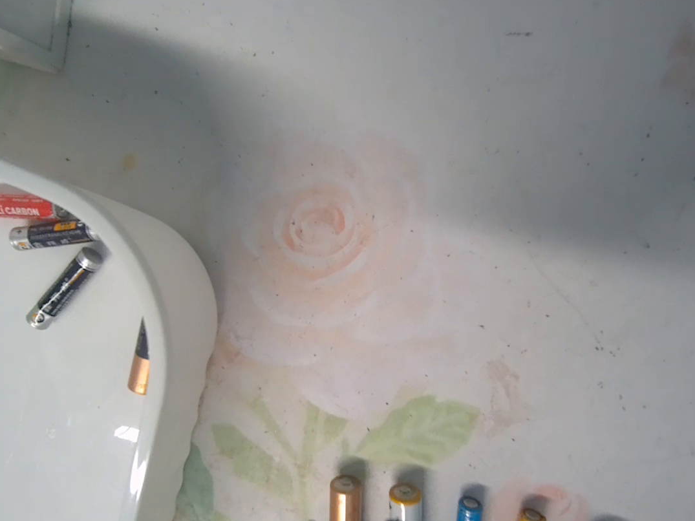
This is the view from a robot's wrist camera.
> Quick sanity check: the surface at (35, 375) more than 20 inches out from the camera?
Nope.
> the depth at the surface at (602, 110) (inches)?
Close to 6.7 inches.
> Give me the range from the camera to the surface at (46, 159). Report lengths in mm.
It's 198 millimeters away.
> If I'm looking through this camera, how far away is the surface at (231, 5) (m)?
0.183 meters from the camera.
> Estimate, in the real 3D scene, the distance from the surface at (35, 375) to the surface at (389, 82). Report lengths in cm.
About 20.7 centimeters, straight-line.
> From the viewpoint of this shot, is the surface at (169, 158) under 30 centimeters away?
Yep.
